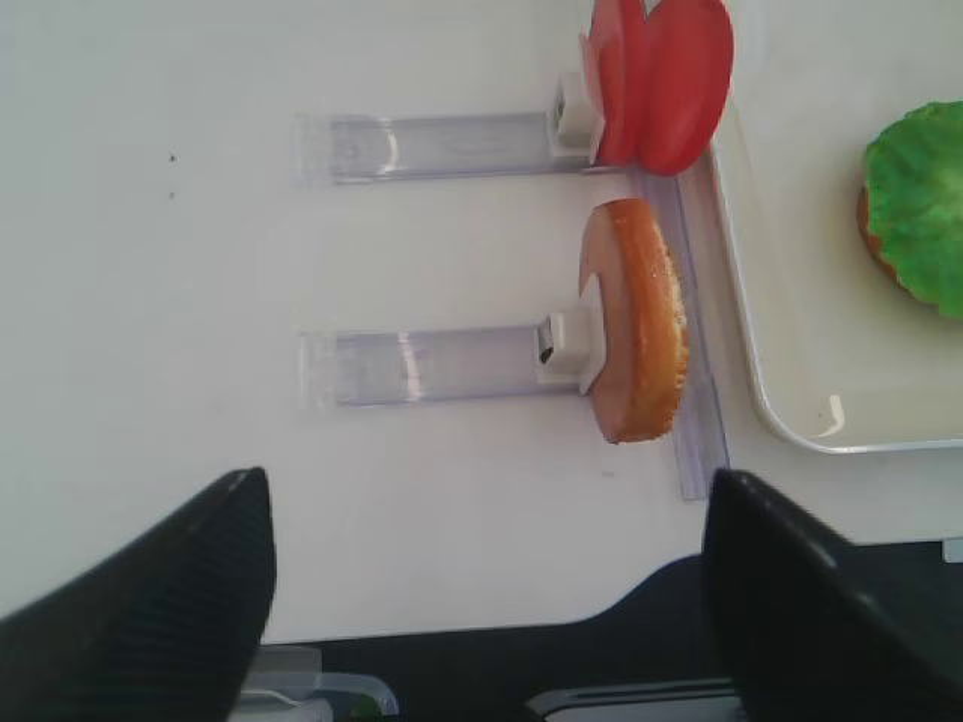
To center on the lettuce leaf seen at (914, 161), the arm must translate right.
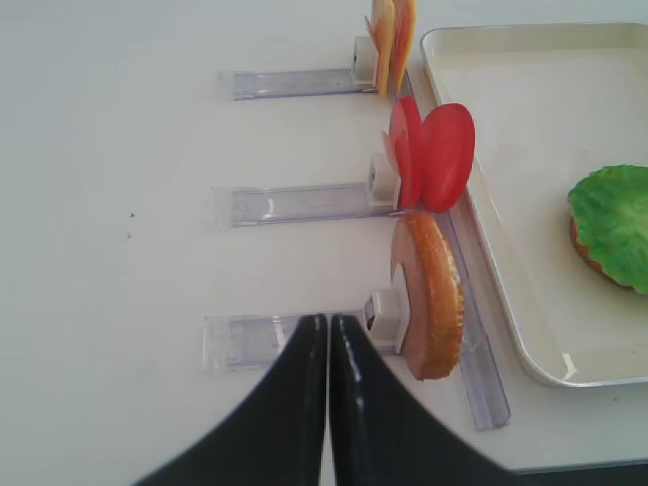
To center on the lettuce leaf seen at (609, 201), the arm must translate right.
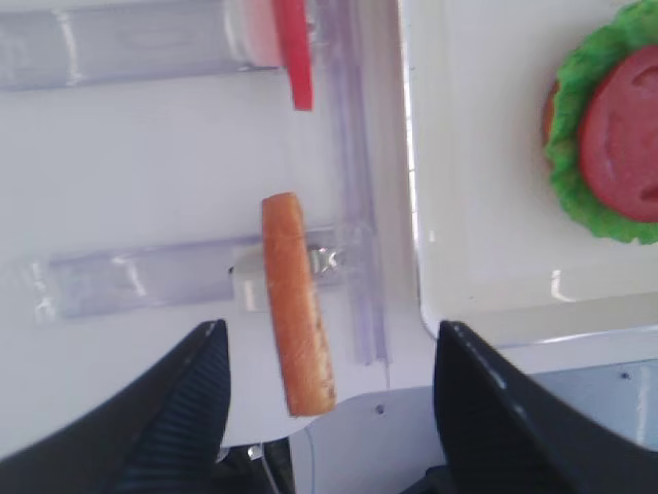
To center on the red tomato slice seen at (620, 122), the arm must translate right.
